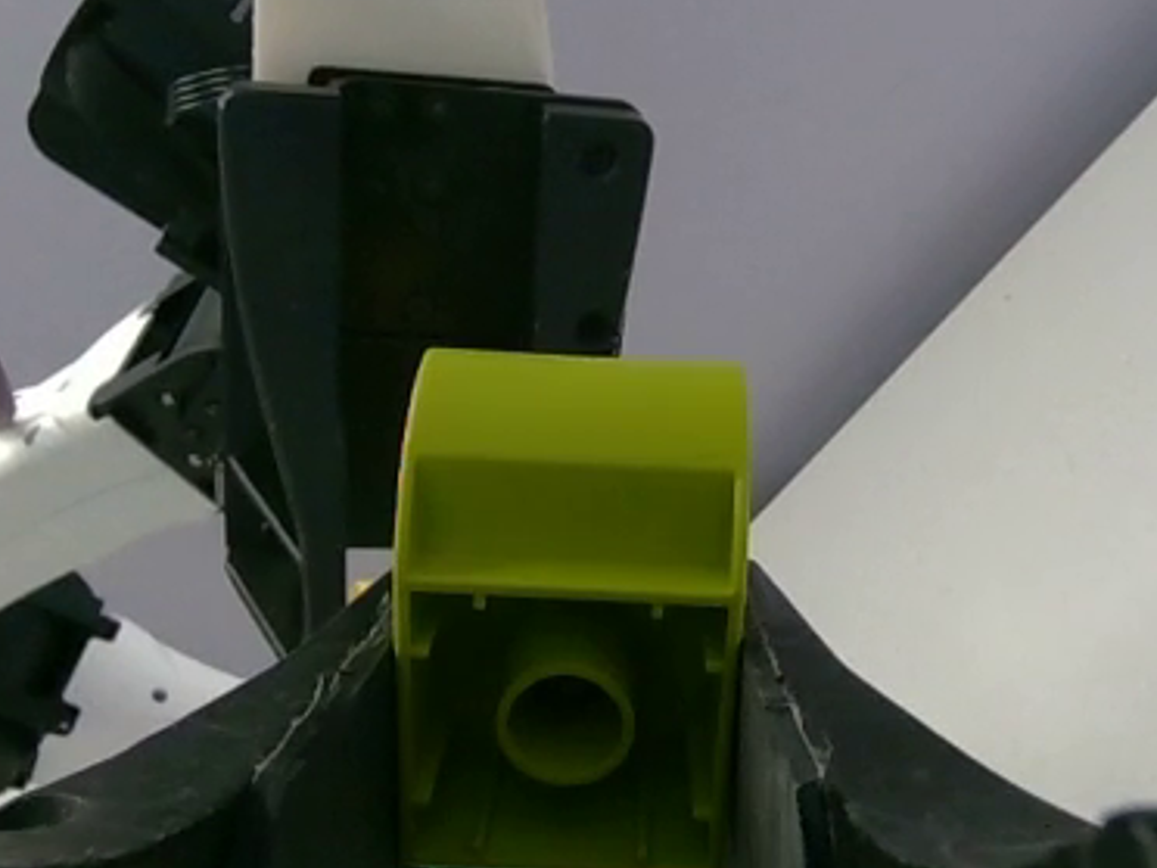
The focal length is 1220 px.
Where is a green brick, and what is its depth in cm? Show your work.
Pixel: (573, 496)
Opposite edges: (395, 606), (740, 625)
Apparent size = √((740 - 395)² + (625 - 606)²) = 346 px
Actual size ≈ 3.2 cm
Depth = focal length · actual size / apparent size = 1220 · 3.2 / 346 = 11.3 cm
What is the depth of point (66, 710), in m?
0.499
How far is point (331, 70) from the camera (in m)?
0.232
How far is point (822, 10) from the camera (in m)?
0.695
